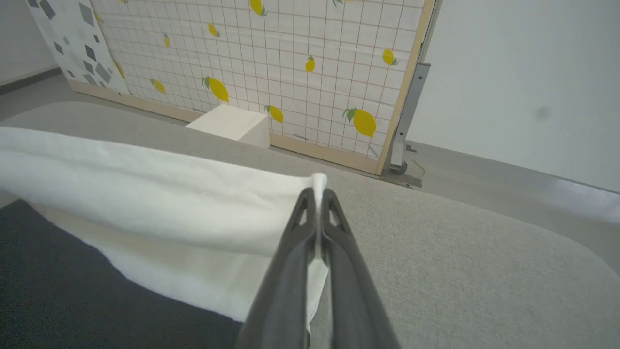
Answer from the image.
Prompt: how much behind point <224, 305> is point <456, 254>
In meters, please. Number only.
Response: 0.063

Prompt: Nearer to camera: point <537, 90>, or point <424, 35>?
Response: point <424, 35>

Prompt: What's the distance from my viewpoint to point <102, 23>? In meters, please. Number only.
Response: 0.969

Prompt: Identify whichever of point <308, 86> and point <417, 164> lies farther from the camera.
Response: point <417, 164>

